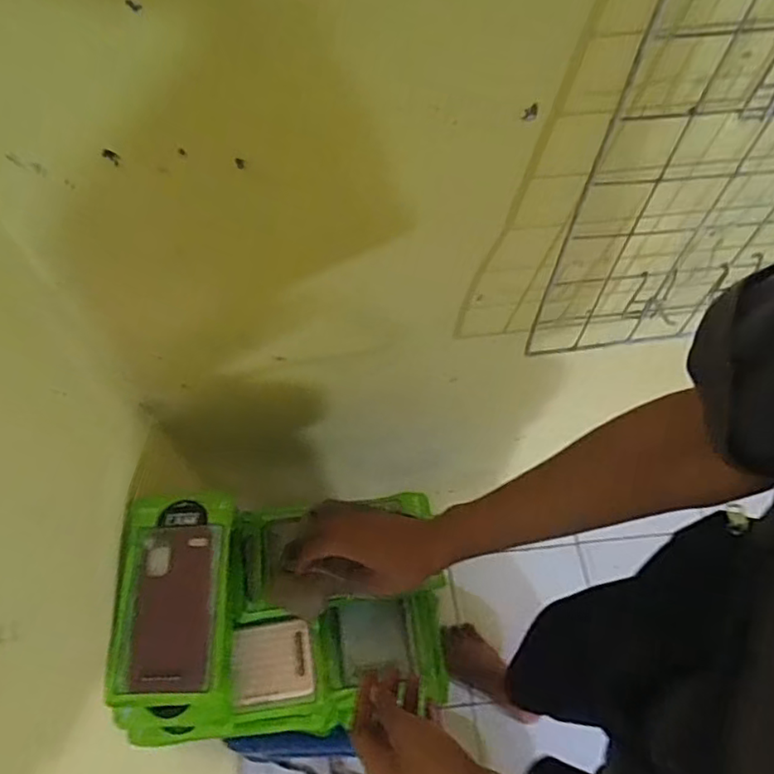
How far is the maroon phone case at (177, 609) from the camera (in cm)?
62.8
